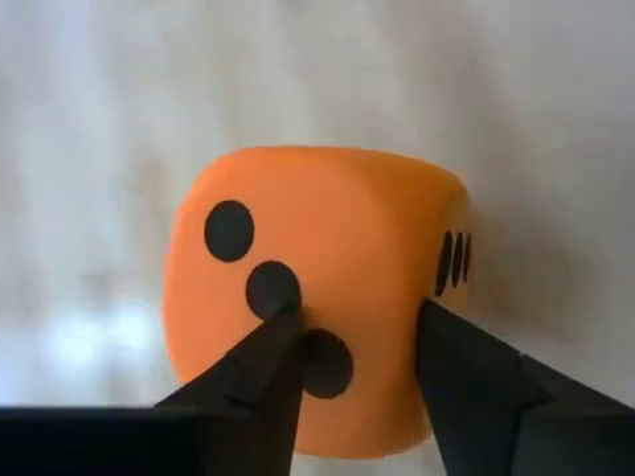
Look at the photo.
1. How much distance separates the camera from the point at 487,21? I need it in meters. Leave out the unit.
0.145
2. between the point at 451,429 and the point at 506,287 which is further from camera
point at 506,287
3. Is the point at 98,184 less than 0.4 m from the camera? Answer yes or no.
Yes
